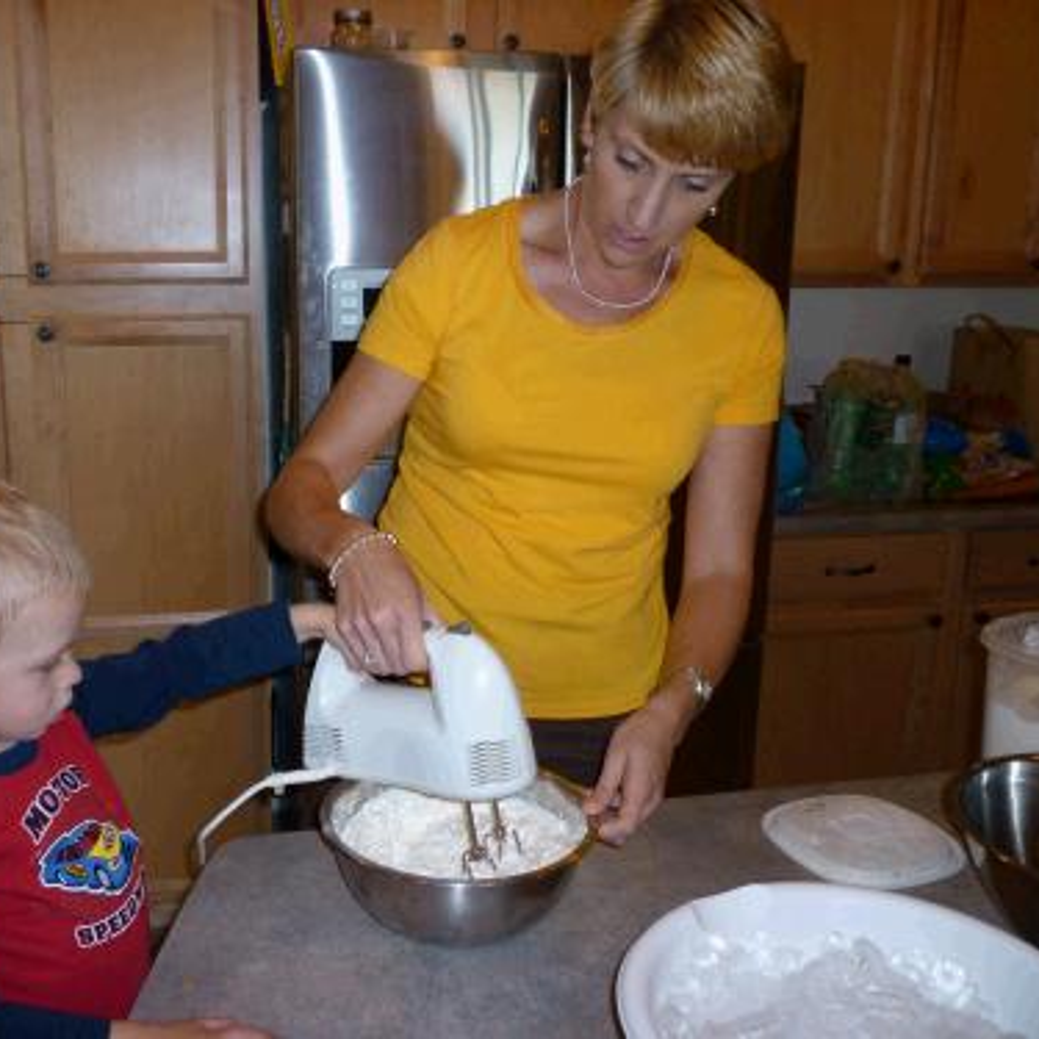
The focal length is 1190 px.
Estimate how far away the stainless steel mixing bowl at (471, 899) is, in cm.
87.0
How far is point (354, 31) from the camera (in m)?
2.057
